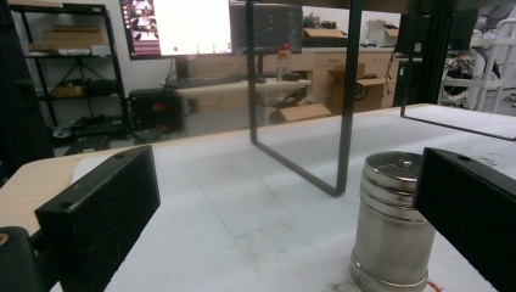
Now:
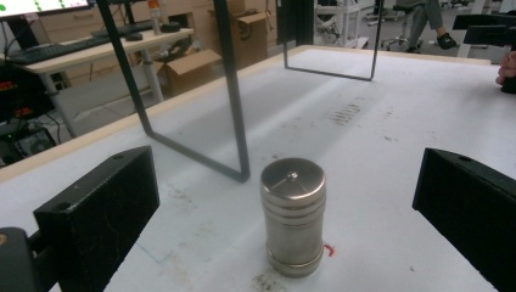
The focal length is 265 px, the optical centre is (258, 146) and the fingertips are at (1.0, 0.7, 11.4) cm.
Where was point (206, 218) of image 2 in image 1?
[289, 215]
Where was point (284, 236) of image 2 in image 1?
[379, 233]
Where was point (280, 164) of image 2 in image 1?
[391, 153]
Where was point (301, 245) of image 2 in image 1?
[400, 251]
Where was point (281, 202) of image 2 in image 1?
[388, 182]
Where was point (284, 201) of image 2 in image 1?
[392, 180]
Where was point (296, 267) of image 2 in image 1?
[387, 284]
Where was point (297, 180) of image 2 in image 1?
[410, 167]
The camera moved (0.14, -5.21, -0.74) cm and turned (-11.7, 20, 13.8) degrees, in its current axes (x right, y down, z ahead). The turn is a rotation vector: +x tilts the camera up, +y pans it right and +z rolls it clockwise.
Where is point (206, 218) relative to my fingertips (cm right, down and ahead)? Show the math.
Same point in image 1: (289, 215)
Lens distortion: small
With the camera's turn undone = (289, 215) rotated by (11.7, -20, -13.8) degrees = (205, 162)
Parallax in y = 162 - 218 = -56 px
Pixels from centre = 162 - 146 = 16 px
Depth = (focal length * move down - pixels from centre * move ahead) / parallax = (265 * (-5.21) - 16 * (-0.74)) / (-56) = (-1380.65 - (-11.84)) / (-56) = -1368.81 / (-56) = 24.4 cm
Right of the camera = (x - centre x) * depth / focal length = (206 - 258) * 24.4 / 265 = -4.8 cm
Down from the camera = (y - centre y) * depth / focal length = (218 - 146) * 24.4 / 265 = 6.6 cm
From the fingertips = (right, down, depth) - fingertips = (-4.8, 6.6, 24.4) - (1.0, 0.7, 11.4) = (-5.8, 5.9, 13.0) cm
Between the fingers? no
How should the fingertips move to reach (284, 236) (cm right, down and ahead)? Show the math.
Same point in image 1: (379, 233)
Lens distortion: small
With the camera's turn undone = (379, 233) rotated by (11.7, -20, -13.8) degrees = (286, 154)
Parallax in y = 154 - 236 = -82 px
Pixels from centre = 154 - 146 = 8 px
Depth = (focal length * move down - pixels from centre * move ahead) / parallax = (265 * (-5.21) - 8 * (-0.74)) / (-82) = (-1380.65 - (-5.92)) / (-82) = -1374.73 / (-82) = 16.8 cm
Right of the camera = (x - centre x) * depth / focal length = (284 - 258) * 16.8 / 265 = 1.6 cm
Down from the camera = (y - centre y) * depth / focal length = (236 - 146) * 16.8 / 265 = 5.7 cm
From the fingertips = (right, down, depth) - fingertips = (1.6, 5.7, 16.8) - (1.0, 0.7, 11.4) = (0.6, 5.0, 5.4) cm
Between the fingers? no
